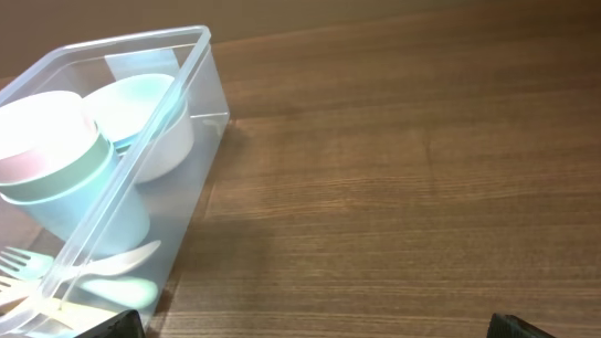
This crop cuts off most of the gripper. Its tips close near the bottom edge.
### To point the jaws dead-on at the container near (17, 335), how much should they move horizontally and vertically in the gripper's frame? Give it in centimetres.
14.7 cm to the left, 5.9 cm down.

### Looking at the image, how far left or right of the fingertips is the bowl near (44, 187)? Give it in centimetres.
17.5 cm to the left.

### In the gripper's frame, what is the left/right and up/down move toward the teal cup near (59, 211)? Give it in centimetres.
17.7 cm to the left, 3.5 cm down.

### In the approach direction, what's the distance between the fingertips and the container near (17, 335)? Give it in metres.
0.054 m.

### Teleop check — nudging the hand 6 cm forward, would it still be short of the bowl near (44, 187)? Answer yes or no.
Yes.

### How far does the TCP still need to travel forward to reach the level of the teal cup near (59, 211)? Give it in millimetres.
137 mm.

